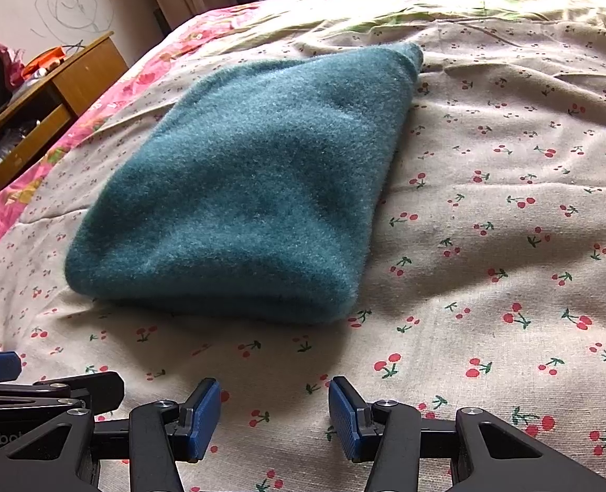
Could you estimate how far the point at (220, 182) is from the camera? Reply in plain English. The range from the camera to the point at (220, 182) is 0.239 meters.
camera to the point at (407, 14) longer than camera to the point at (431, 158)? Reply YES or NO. YES.
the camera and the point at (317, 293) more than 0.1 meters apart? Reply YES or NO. YES.
